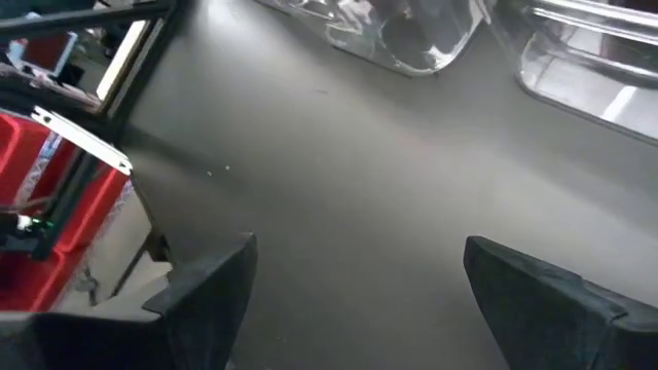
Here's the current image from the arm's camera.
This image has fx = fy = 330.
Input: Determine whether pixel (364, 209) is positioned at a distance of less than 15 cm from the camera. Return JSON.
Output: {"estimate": false}
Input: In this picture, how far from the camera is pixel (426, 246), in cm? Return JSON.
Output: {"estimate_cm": 21.9}
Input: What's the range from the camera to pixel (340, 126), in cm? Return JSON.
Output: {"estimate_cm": 28.6}
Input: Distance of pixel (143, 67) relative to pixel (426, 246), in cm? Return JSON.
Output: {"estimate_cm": 54.2}
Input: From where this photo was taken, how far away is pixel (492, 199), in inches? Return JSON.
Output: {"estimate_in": 8.0}
